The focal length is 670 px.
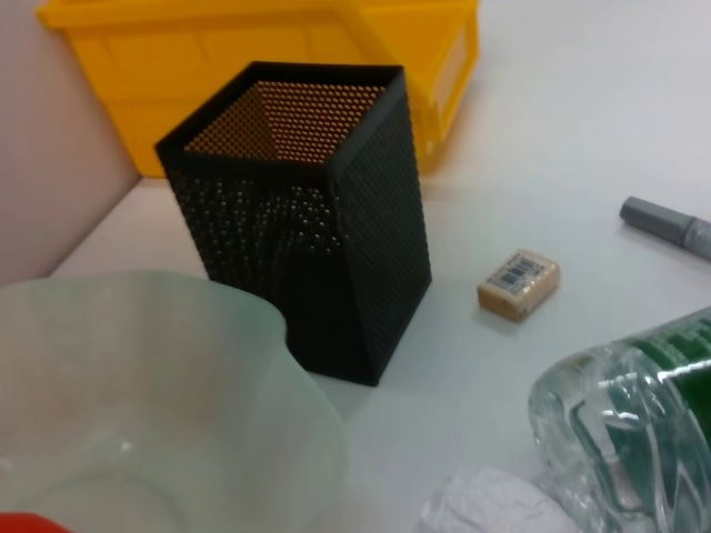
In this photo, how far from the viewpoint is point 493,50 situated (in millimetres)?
508

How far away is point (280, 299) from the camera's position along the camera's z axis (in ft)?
0.88

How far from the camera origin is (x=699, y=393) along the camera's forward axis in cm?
18.7

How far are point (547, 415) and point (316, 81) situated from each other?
6.22 inches

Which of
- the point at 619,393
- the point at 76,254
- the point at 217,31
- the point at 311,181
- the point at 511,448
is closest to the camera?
the point at 619,393

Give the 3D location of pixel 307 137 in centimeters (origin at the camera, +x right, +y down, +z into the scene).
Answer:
(-1.8, -5.8, 29.7)

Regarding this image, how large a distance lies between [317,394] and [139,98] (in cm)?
26.1

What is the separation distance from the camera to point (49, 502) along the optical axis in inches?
10.57

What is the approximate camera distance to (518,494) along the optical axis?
191mm

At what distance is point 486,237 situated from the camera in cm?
34.5

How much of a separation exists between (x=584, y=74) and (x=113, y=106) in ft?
0.99

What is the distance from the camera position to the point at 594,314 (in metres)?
0.29

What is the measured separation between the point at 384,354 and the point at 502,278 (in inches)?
2.49

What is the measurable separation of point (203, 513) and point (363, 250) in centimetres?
11.4

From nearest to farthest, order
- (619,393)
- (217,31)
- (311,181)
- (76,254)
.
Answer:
1. (619,393)
2. (311,181)
3. (217,31)
4. (76,254)

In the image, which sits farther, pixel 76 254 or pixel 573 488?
pixel 76 254

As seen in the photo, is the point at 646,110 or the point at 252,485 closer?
the point at 252,485

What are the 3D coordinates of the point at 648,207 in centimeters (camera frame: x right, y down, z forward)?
(14.0, -2.9, 31.7)

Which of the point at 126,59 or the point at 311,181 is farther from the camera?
the point at 126,59

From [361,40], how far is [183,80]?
11.3cm

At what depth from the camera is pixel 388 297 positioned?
0.28 m

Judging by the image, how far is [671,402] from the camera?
7.38 inches

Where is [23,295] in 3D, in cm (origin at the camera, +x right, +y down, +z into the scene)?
(-13.4, 1.1, 28.3)
